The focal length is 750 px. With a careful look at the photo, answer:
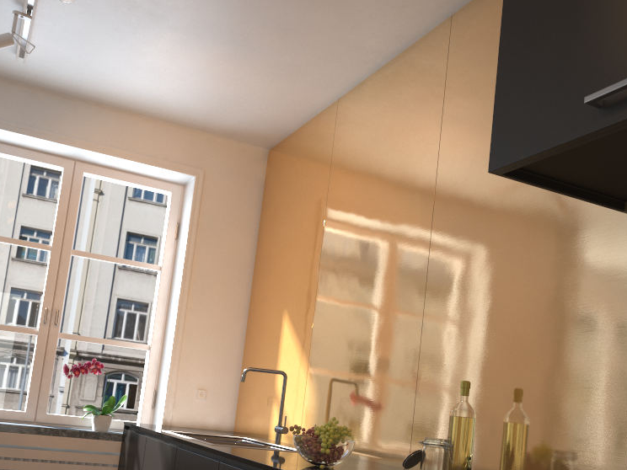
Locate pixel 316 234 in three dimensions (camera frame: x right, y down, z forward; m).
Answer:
(0.02, 0.00, 4.12)

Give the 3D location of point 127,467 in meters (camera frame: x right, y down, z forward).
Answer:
(-1.06, 1.32, 4.13)

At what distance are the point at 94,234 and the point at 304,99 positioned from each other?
1966 inches

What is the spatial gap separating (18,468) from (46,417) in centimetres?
40

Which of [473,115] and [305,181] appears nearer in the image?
[473,115]

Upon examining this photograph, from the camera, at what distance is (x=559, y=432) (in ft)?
7.04

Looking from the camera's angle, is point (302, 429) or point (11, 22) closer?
point (302, 429)

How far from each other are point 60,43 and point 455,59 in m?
2.07

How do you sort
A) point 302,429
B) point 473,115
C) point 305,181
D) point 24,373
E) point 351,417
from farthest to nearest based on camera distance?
point 24,373 → point 305,181 → point 351,417 → point 473,115 → point 302,429

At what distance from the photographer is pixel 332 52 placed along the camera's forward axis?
3.72m

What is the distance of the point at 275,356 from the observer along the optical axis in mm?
4315

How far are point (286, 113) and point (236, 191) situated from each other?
754mm

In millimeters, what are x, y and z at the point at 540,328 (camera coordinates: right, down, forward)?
(719, 293, 2325)

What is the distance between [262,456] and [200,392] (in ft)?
6.92

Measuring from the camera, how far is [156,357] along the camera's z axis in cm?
484

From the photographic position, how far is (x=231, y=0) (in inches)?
133

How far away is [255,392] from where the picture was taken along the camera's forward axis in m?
4.50

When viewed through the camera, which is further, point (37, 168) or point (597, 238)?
point (37, 168)

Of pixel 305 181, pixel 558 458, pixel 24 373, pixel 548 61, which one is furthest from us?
pixel 24 373

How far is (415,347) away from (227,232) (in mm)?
2258

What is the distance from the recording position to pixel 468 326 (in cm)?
267

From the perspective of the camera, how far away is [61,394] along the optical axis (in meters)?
50.9

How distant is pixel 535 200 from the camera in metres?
2.49
